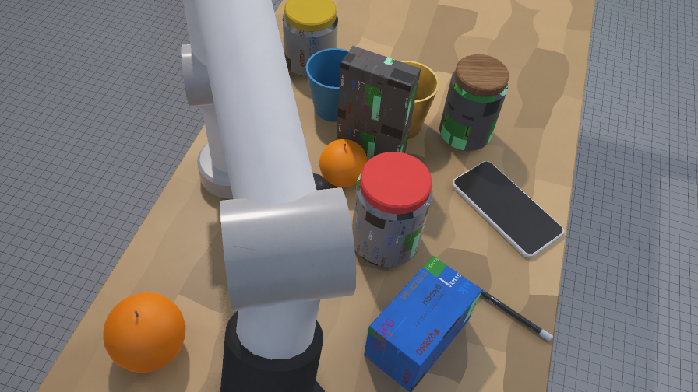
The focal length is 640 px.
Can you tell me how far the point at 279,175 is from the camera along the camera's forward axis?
1.230ft

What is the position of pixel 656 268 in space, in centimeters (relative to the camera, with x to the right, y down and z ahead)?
(78.0, 18.5, 161.2)

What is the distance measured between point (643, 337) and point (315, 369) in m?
1.30

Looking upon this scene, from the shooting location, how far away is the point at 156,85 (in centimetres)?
191.0

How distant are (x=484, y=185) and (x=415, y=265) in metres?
0.16

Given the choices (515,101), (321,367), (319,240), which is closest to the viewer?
(319,240)

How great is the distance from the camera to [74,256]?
5.063ft

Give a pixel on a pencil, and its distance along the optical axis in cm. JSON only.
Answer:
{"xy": [516, 316], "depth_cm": 73.8}

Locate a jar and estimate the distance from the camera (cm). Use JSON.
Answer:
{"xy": [308, 31], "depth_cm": 90.0}

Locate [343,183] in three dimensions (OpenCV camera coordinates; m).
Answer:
(-0.007, -0.017, 0.818)

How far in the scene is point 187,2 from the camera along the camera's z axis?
2.076 ft

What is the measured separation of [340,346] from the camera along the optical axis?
0.71m

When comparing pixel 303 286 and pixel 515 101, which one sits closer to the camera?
pixel 303 286

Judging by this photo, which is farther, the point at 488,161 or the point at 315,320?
the point at 488,161

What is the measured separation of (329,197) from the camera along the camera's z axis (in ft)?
1.23

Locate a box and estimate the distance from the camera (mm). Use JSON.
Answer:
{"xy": [421, 323], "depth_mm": 652}

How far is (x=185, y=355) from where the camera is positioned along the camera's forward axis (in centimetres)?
69.5

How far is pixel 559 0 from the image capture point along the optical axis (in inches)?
44.29

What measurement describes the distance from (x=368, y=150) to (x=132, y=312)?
1.212ft

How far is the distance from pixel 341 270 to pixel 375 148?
492 millimetres
